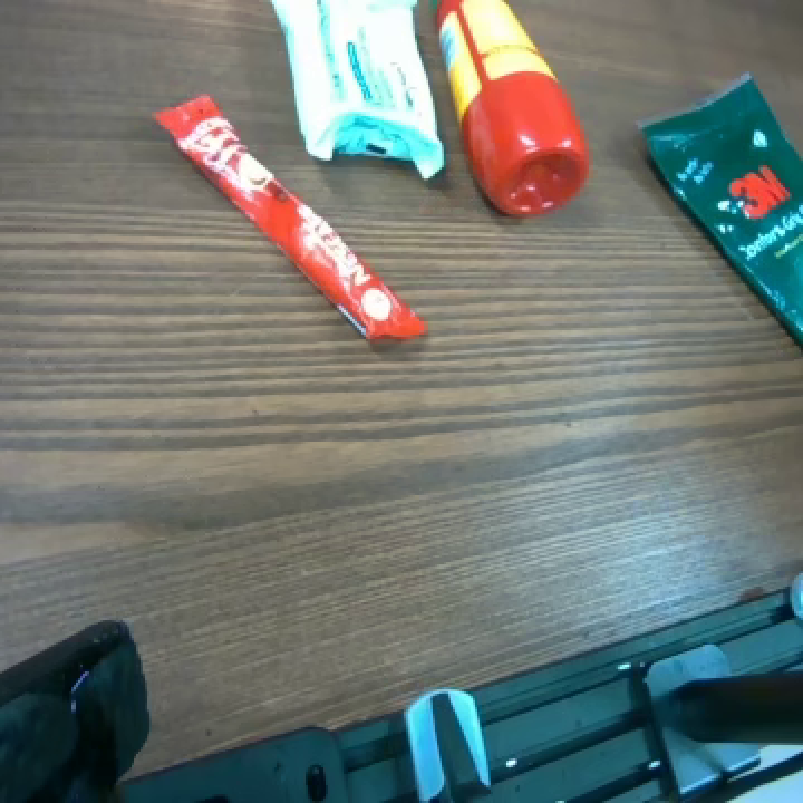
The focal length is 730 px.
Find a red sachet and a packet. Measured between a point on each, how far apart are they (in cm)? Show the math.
Red sachet: pixel (295, 226), depth ≈ 33.0 cm
Packet: pixel (795, 246), depth ≈ 46.7 cm
Offset in the image plane ≈ 28.6 cm
Depth offset = 46.7 - 33.0 = 13.7 cm
Total distance = sqrt(offset in the image plane^2 + depth offset^2) = sqrt(28.6^2 + 13.7^2) = 31.7 cm
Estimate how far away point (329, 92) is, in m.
0.34
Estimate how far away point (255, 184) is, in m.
0.33
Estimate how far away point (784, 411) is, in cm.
42.8
